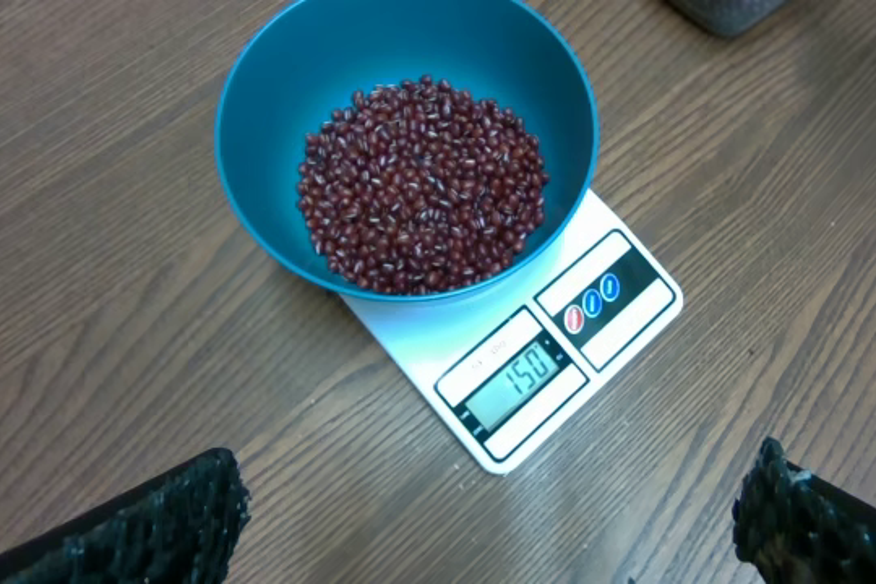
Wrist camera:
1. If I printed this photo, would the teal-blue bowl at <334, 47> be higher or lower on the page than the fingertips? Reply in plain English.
The teal-blue bowl at <334, 47> is higher in the photo.
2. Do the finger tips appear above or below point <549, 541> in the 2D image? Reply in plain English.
The finger tips appear above point <549, 541> in the 2D image.
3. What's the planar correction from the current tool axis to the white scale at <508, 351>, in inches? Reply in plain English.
To center the white scale at <508, 351> on the tool axis, the gripper moves 0.1 inches to the right and 3.3 inches down.
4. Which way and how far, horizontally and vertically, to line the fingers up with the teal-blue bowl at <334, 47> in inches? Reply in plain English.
The end effector points straight at the teal-blue bowl at <334, 47> after shifting 3.4 inches to the left and 2.6 inches up.
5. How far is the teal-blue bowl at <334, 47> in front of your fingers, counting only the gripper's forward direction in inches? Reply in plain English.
To be level with the teal-blue bowl at <334, 47>, the gripper must still advance 9.0 inches.
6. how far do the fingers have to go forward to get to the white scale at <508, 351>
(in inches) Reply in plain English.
The approach depth from the fingertips to the white scale at <508, 351> is about 6.9 inches.
